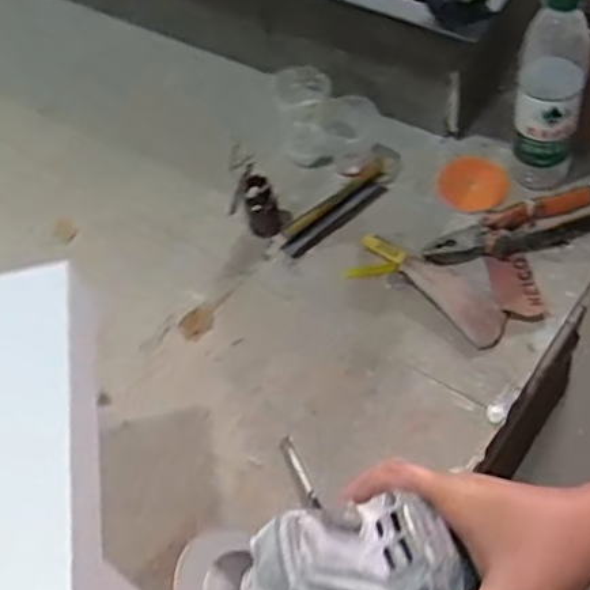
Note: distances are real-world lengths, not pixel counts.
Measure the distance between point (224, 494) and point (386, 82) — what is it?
0.485 m

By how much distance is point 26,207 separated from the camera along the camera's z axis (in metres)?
0.895

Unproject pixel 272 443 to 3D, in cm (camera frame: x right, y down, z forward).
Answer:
(-2.0, 13.6, 69.3)

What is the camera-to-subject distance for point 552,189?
0.843 metres

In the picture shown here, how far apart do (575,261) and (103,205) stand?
1.723 ft

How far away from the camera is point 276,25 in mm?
895

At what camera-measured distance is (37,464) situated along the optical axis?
1.500ft

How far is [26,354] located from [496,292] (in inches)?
17.85

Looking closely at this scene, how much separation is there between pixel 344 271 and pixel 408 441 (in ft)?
0.663

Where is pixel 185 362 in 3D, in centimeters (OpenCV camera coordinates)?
(-10.6, 6.7, 75.9)

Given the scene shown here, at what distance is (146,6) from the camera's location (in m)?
1.010

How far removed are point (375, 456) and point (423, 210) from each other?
0.971 feet

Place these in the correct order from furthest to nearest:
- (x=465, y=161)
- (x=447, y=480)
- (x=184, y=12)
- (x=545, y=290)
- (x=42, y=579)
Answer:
(x=184, y=12), (x=465, y=161), (x=545, y=290), (x=42, y=579), (x=447, y=480)

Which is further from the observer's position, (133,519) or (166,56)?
(166,56)

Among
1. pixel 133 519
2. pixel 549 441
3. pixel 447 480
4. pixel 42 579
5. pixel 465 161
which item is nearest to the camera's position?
pixel 447 480

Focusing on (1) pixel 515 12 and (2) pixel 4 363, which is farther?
(1) pixel 515 12

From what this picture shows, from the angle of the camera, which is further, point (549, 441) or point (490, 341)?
point (549, 441)

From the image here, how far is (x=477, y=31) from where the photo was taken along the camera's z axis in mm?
758

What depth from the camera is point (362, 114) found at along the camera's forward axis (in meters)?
0.904

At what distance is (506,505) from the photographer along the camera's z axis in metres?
0.372

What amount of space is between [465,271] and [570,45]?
237 millimetres

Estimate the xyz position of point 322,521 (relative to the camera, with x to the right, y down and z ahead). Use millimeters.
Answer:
(13, 104, 346)

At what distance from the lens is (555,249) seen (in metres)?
0.781
